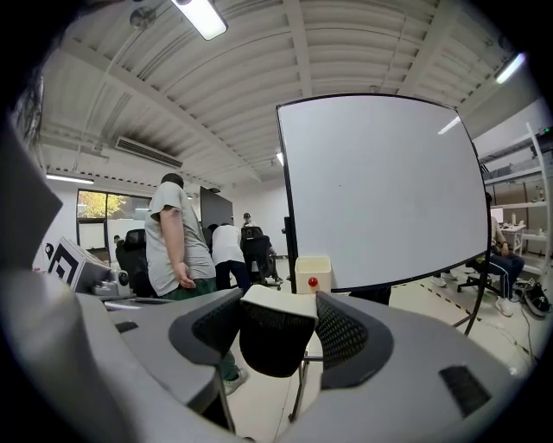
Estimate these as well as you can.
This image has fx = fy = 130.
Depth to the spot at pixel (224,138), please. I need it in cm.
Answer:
~224 centimetres.
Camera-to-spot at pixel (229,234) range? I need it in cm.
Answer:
~147 centimetres.
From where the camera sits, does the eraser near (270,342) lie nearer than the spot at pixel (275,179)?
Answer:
Yep.
